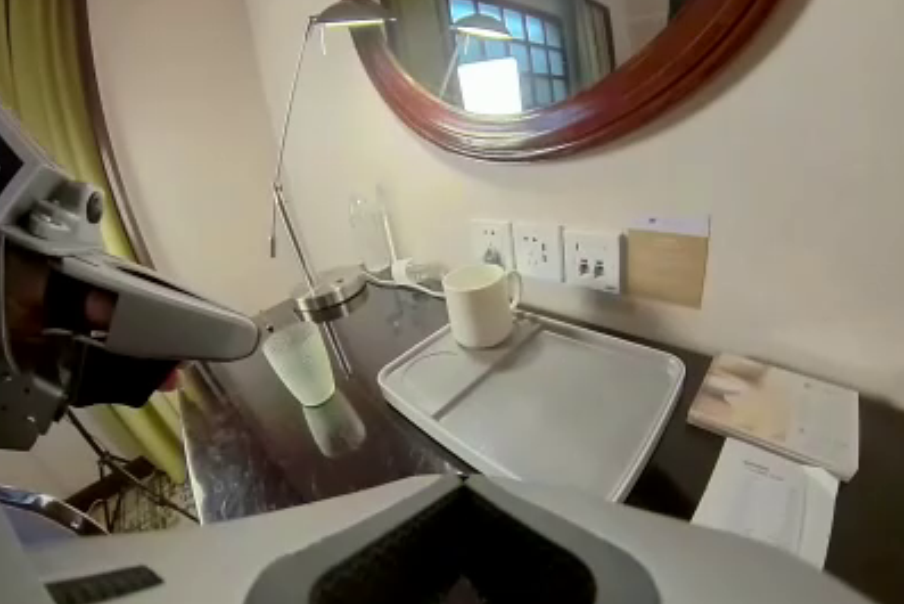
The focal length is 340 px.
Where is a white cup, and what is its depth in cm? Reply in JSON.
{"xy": [481, 302], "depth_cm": 42.4}
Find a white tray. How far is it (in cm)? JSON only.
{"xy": [565, 402], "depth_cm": 35.5}
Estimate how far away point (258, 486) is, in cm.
32.7
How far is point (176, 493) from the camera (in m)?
1.112
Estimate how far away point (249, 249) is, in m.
1.188
